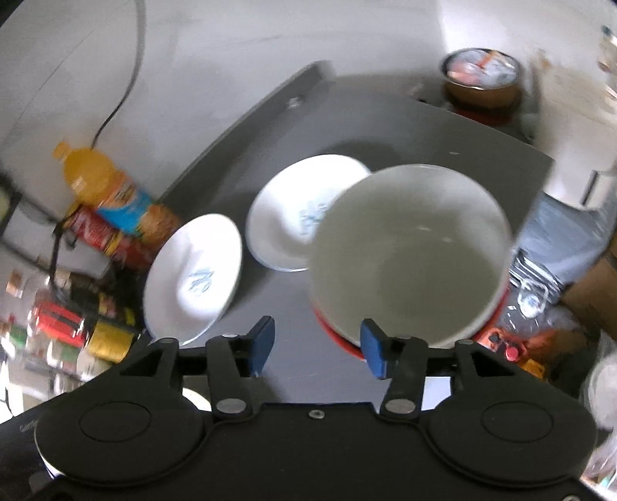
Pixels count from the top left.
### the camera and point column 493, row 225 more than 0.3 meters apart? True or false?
False.

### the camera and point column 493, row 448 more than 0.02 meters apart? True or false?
True.

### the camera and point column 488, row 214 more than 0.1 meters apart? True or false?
True.

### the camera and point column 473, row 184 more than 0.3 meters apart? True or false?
False.

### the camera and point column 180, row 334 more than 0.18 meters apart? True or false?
True.

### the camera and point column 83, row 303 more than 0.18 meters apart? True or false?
True.

